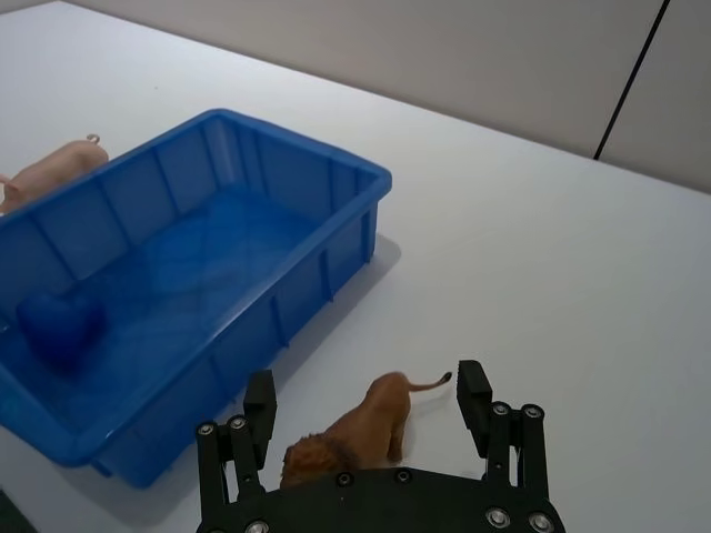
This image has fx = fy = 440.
### Camera distance of point x=412, y=432? (in cm)
Around 24.6 centimeters.

### Camera distance of point x=140, y=352? (in cm)
Around 28.1 centimeters.

### Camera distance of point x=350, y=328? (in cm)
Around 29.7 centimeters.

### Camera distance of point x=282, y=144? (in cm)
Around 33.4 centimeters.

### Camera distance of point x=636, y=70? (in cm)
Around 38.1 centimeters.

### Camera distance of point x=141, y=119? (in cm)
Around 50.6 centimeters.

### the depth at point x=240, y=72? (in cm)
Maybe 58.4 centimeters.

### Q: distance between point x=282, y=144 and point x=140, y=352? (in cm)
About 17.9 centimeters.

